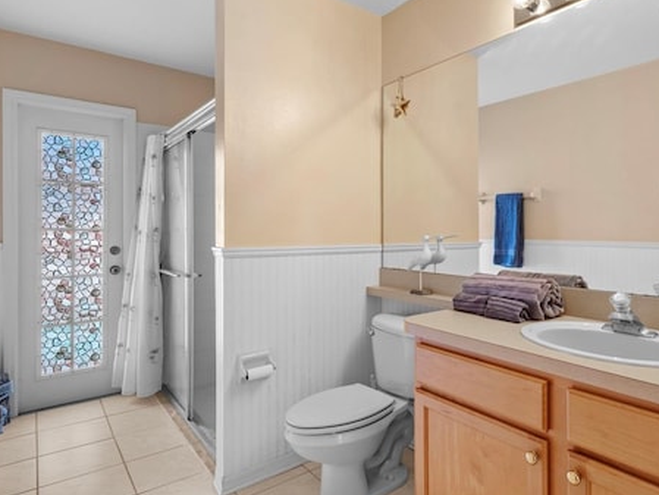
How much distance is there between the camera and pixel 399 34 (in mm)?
2374

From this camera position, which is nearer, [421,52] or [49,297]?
[421,52]

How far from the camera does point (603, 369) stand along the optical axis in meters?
0.98

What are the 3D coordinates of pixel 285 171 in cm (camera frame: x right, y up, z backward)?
(-21, 38, -219)

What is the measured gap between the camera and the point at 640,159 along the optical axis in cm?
136

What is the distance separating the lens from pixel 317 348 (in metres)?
2.33

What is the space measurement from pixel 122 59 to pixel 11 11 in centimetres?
67

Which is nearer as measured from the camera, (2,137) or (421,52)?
(421,52)

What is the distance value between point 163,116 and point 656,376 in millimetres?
3427

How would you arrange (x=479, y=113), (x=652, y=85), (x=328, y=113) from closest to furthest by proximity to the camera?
(x=652, y=85), (x=479, y=113), (x=328, y=113)

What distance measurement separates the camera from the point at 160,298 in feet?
10.5

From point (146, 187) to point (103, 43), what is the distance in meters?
0.98

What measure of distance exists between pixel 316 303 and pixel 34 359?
2.03m

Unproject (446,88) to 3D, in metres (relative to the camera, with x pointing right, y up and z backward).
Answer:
(0.60, 0.80, -2.11)

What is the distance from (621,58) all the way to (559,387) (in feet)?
3.84

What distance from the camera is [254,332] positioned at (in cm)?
213

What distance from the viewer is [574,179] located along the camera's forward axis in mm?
1565

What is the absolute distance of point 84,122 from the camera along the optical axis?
3181mm

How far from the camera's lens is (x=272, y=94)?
2142 mm

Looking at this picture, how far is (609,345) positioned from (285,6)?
208 cm

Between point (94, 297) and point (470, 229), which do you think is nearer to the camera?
point (470, 229)

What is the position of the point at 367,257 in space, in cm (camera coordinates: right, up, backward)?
(23, -6, -248)

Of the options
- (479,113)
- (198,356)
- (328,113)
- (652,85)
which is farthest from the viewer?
(198,356)
